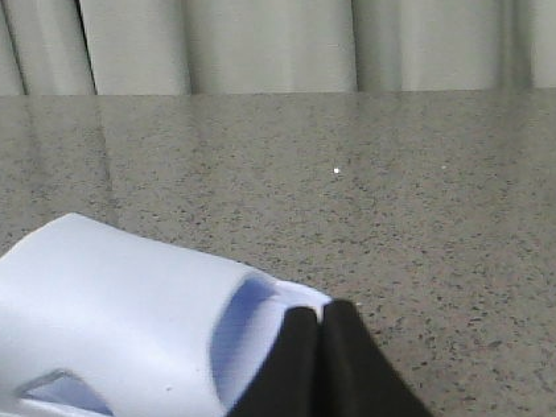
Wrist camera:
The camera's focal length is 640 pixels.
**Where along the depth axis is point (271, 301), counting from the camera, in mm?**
260 millimeters.

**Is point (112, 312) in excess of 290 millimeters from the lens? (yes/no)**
No.

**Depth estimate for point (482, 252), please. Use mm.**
324 millimeters.

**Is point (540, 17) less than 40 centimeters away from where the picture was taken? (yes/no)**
No.

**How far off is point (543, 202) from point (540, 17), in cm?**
28.4 centimeters.

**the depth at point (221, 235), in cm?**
36.2 centimeters.

